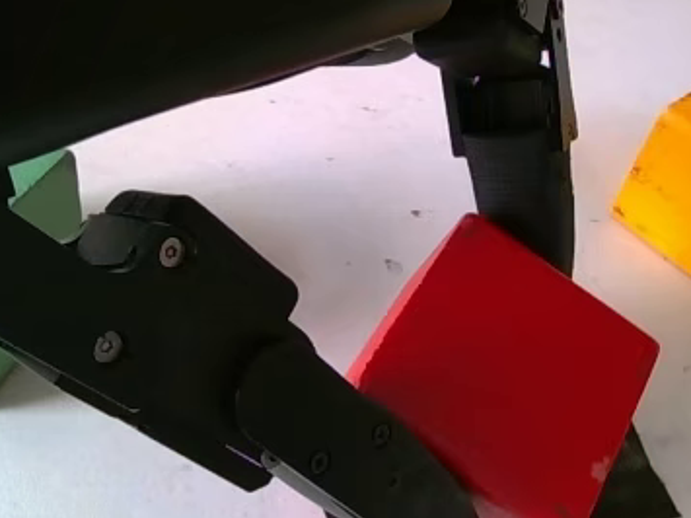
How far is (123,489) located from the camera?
18.0 cm

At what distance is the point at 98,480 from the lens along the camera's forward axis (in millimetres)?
180

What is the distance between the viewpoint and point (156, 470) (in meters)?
0.183

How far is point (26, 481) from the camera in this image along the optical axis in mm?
178
